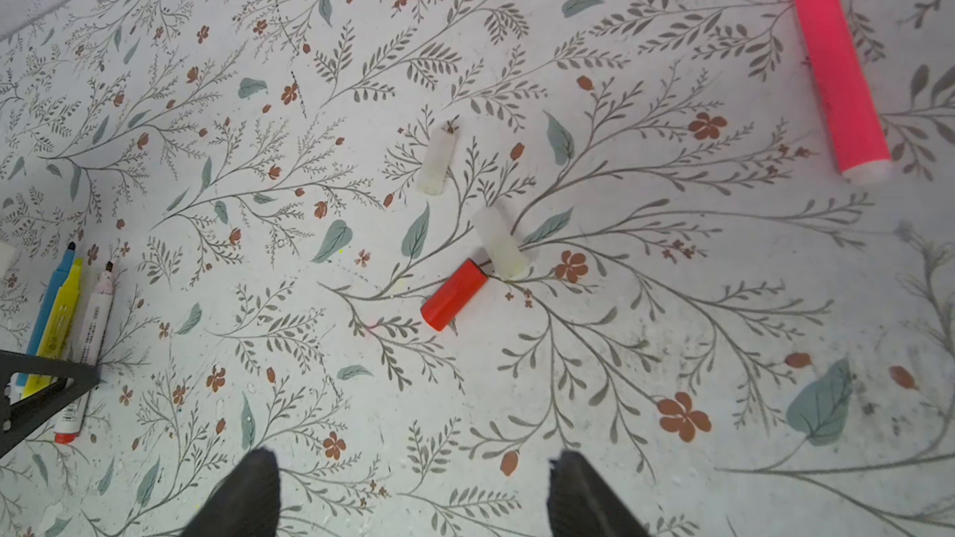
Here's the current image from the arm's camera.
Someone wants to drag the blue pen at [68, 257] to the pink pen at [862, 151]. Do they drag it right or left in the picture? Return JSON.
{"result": "right"}
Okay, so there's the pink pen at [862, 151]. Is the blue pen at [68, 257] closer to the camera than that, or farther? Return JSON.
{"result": "farther"}
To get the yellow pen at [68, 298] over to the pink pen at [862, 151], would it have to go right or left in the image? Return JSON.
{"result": "right"}
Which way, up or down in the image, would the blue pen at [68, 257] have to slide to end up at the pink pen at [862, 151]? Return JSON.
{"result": "up"}
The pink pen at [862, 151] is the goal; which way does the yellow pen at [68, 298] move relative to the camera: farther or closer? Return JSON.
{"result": "closer"}
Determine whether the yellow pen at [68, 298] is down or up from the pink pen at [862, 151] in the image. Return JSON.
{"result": "down"}
